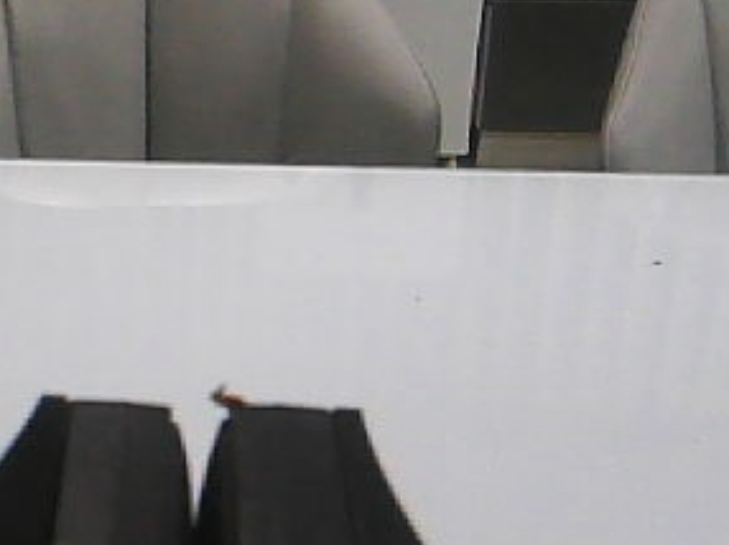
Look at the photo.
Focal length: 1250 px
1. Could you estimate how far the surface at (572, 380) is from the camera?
The photo places the surface at (572, 380) at a depth of 61.7 cm.
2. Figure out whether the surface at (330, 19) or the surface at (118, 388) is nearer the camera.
Looking at the surface at (118, 388) and the surface at (330, 19), the camera sits closer to the surface at (118, 388).
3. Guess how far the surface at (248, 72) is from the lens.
In camera coordinates, the surface at (248, 72) has a depth of 114.8 cm.
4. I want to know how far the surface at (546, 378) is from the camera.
The z-distance from the camera to the surface at (546, 378) is 61.8 cm.
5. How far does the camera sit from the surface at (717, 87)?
Looking through the camera, the surface at (717, 87) is about 109.9 cm away.
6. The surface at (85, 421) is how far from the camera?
The surface at (85, 421) lies at roughly 10.9 cm from the camera.
